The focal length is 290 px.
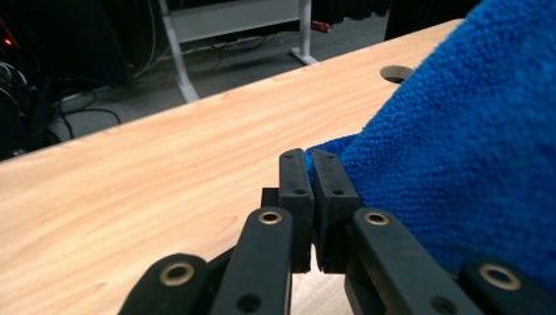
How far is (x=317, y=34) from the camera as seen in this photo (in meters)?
2.066

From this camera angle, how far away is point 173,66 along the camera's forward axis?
174.8 centimetres

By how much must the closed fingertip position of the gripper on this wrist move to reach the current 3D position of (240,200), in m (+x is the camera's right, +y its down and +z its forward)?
(-0.041, 0.028, 0.123)

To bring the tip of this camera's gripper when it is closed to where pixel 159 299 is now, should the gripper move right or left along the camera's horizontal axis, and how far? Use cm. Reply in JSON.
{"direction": "left", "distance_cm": 3.1}

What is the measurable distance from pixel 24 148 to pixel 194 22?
90.9cm

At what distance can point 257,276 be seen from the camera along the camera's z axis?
54 millimetres

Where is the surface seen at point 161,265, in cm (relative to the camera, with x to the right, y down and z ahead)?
(-2.4, 2.2, 5.8)

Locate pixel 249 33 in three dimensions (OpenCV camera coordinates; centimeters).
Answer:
(-19.8, -86.1, 196.6)

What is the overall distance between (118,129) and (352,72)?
29.2 centimetres

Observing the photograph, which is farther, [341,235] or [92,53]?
[92,53]

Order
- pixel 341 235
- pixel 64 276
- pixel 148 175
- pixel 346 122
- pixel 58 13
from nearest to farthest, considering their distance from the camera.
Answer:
pixel 341 235
pixel 64 276
pixel 148 175
pixel 346 122
pixel 58 13

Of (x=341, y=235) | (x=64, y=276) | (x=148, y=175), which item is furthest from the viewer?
(x=148, y=175)

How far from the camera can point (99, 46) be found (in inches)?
48.01

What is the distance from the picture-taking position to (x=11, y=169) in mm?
266

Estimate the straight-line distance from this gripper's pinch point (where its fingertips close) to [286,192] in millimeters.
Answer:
33

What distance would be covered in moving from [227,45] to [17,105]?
3.929ft

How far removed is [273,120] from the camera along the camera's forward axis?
0.311 meters

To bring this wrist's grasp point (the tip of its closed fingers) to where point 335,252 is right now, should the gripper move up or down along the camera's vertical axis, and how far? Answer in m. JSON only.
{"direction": "down", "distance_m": 0.020}

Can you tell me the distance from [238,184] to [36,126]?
1.342 meters

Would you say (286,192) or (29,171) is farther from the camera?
(29,171)

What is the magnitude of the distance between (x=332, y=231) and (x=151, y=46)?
6.156 feet

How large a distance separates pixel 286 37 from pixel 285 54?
0.263 metres

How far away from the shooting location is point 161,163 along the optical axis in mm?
269

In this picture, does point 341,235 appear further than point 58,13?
No

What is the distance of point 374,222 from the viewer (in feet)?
0.228

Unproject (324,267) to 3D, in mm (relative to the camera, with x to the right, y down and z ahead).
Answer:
(14, 32, 84)

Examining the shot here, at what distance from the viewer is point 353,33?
2090 millimetres
